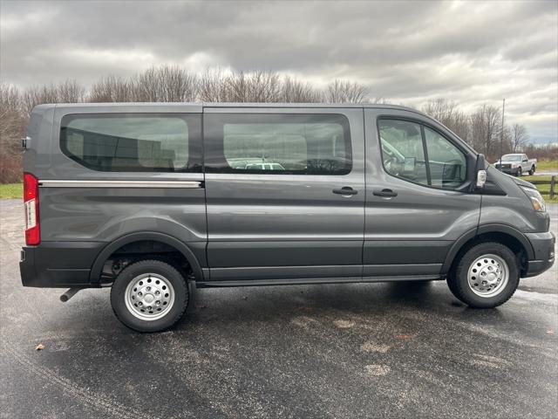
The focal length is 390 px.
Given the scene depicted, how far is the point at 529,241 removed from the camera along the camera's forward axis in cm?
413

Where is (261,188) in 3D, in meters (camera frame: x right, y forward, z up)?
(-0.16, 3.72, 0.20)

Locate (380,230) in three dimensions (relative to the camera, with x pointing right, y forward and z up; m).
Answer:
(1.04, 3.94, -0.22)

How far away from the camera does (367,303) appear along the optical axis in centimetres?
453

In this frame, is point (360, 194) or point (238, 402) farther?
point (360, 194)

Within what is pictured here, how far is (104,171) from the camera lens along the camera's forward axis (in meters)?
3.57

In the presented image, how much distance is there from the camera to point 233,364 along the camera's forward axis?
10.4 feet

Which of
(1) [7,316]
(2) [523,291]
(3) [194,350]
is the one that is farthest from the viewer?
(2) [523,291]

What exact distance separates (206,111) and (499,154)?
206 feet

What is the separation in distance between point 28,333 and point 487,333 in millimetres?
4489

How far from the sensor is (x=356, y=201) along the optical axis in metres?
3.85

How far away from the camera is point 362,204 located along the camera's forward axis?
12.7 feet

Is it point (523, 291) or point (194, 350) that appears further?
point (523, 291)

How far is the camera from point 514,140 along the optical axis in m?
64.8

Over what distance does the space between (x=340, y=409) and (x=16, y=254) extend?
277 inches

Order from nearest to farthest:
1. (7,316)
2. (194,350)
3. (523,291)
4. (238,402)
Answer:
(238,402), (194,350), (7,316), (523,291)

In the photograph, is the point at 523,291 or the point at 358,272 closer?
the point at 358,272

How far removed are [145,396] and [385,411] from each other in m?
1.67

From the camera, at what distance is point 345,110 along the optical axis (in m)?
3.91

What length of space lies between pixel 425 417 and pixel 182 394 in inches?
65.4

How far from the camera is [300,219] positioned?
379 cm

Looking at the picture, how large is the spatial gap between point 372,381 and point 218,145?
2436 millimetres

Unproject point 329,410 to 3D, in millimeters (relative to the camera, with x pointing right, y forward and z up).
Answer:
(333, 2557, -1335)
